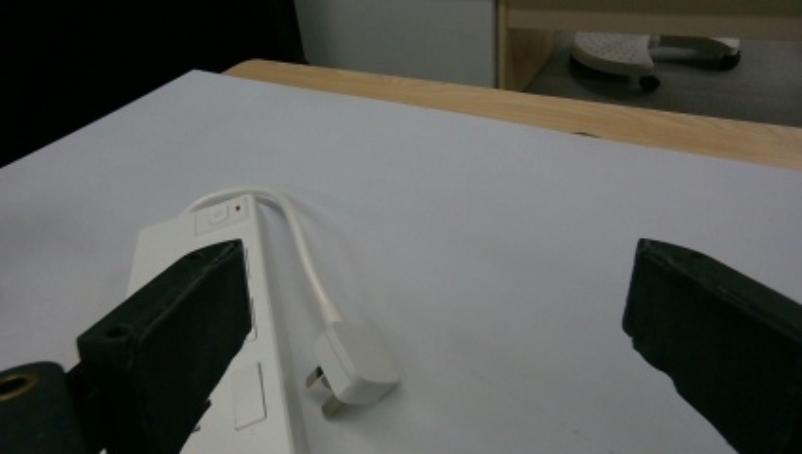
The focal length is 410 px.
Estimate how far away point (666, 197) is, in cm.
27.7
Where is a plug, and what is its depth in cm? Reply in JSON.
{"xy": [358, 373], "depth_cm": 17.8}
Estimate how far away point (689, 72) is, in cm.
161.1
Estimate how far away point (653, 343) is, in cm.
8.3
